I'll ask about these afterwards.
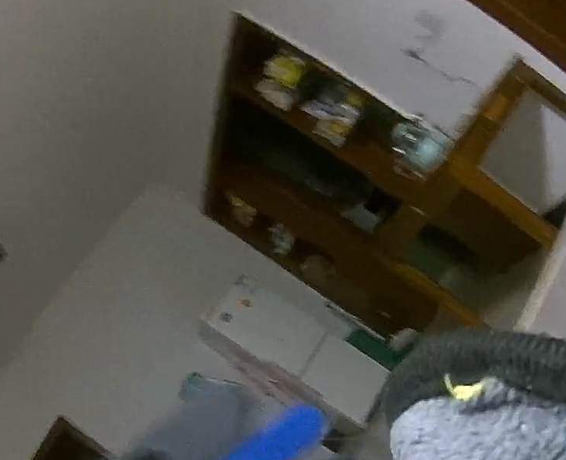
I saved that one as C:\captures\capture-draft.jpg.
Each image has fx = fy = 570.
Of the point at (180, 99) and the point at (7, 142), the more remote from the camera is the point at (180, 99).
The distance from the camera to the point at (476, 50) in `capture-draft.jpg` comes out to 2.38 m.
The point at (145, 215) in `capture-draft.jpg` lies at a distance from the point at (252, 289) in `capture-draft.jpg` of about 1.29 m.
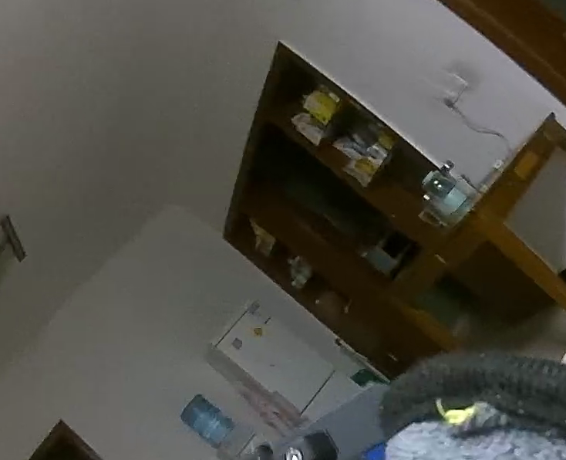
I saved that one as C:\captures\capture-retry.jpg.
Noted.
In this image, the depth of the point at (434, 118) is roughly 2.80 m.
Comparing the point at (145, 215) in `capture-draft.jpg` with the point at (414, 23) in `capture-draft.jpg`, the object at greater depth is the point at (145, 215) in `capture-draft.jpg`.
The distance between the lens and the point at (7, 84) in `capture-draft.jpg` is 2.69 m.
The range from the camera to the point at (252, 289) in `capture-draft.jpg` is 4.56 m.
